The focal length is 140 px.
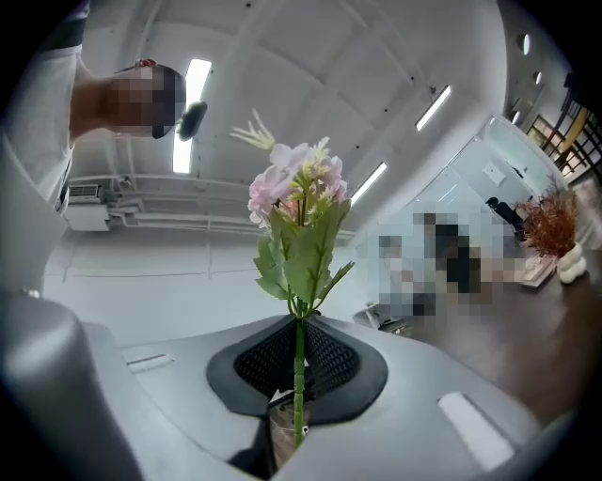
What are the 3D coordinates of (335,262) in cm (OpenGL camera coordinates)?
(88.0, -48.5, -358.4)

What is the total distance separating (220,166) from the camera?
2.213m

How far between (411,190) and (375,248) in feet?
5.803

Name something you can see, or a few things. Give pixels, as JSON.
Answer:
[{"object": "green stem", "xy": [299, 362]}, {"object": "flowers", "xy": [295, 203]}]

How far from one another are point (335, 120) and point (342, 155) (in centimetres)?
83.9

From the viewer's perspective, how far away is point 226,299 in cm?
190.3

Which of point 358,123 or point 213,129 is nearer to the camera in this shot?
point 213,129

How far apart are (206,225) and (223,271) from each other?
30.34 inches

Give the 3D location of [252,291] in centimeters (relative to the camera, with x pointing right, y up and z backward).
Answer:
(-78.8, -77.9, -217.7)

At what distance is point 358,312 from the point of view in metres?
2.839

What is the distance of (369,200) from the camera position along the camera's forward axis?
3.807 metres

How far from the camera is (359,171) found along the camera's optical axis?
3.275 metres

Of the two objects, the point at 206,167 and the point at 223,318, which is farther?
the point at 206,167

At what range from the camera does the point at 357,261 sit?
4.021 meters

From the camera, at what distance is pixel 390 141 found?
2677 mm

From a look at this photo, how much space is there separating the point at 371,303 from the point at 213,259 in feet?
10.495

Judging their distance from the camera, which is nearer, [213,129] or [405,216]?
[213,129]

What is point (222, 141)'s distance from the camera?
186.9 cm
